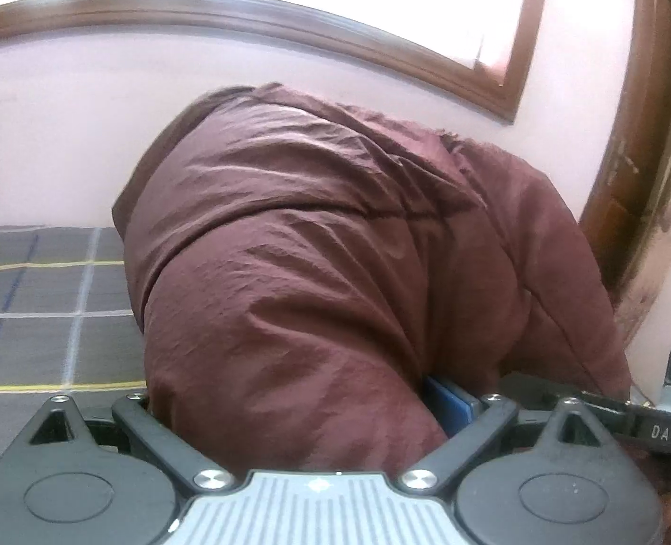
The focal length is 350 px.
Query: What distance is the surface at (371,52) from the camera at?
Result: 49.6 centimetres
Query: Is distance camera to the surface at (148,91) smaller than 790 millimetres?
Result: yep
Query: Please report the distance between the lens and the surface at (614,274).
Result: 119.4 centimetres
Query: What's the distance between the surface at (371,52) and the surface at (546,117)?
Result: 50.0 centimetres
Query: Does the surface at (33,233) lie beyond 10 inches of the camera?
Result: yep
